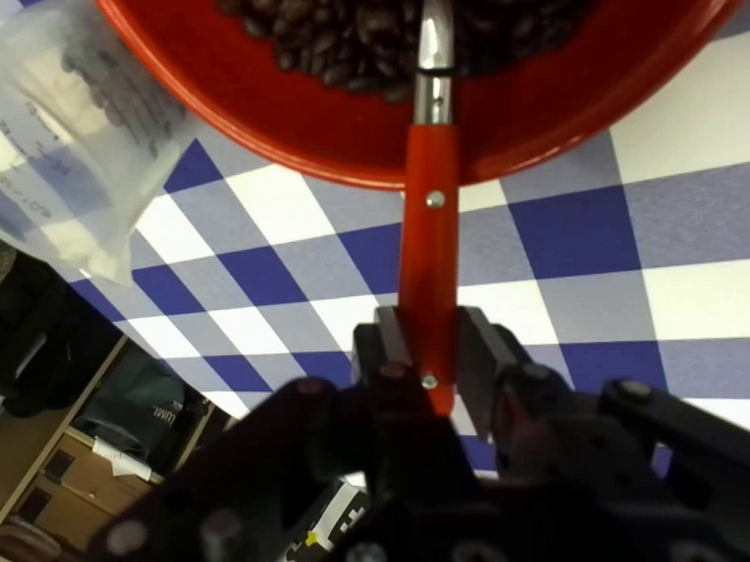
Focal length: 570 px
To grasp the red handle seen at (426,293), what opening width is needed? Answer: About 1.5 centimeters
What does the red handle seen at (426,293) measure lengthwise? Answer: About 6.7 centimeters
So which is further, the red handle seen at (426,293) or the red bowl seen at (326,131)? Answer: The red bowl
